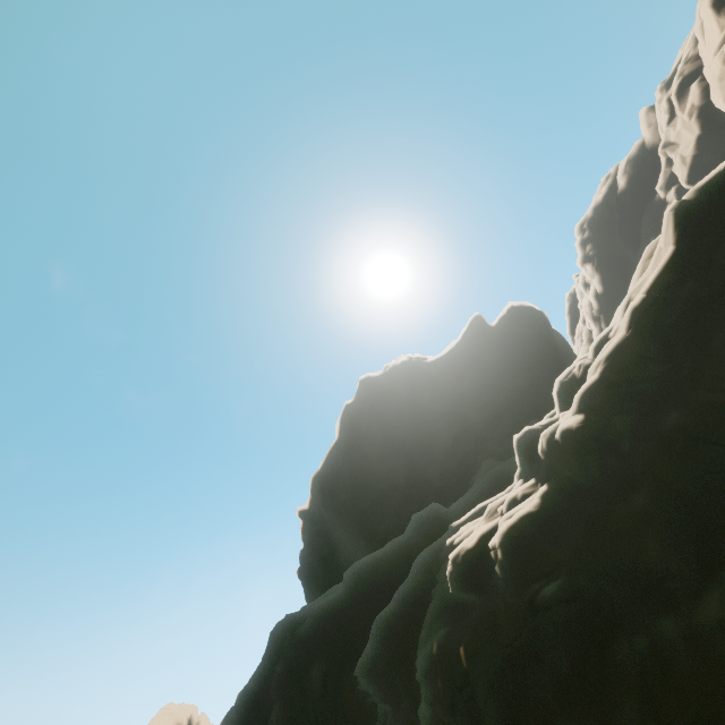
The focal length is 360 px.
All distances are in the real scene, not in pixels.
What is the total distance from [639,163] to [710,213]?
92.8 meters

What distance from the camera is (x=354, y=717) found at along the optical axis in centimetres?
1744

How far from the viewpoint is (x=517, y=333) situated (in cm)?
4262

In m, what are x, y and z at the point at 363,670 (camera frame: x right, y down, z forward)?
(0.02, 13.15, 15.50)

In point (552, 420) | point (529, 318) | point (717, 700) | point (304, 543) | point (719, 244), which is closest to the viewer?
point (717, 700)

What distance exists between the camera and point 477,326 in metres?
44.1

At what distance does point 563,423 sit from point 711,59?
195 feet

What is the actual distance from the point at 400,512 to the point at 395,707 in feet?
72.4

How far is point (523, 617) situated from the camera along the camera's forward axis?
966 centimetres

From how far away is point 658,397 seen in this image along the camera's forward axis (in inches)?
367

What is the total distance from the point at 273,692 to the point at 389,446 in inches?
908

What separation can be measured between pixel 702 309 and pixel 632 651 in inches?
319

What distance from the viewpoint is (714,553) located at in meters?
8.86

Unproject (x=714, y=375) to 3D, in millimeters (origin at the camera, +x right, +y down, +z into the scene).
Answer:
(8369, 310, 8625)

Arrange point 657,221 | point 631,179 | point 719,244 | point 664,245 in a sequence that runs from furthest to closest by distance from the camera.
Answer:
point 631,179
point 657,221
point 664,245
point 719,244

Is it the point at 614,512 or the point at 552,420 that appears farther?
the point at 552,420

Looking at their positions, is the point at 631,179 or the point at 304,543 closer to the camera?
the point at 304,543

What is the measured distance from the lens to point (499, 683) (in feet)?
28.8

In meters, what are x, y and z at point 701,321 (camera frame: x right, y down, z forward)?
(8.26, -1.01, 8.83)

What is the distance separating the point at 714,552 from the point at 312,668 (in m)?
18.9

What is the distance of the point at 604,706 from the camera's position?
7.60 meters

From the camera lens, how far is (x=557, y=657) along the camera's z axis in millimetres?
8438
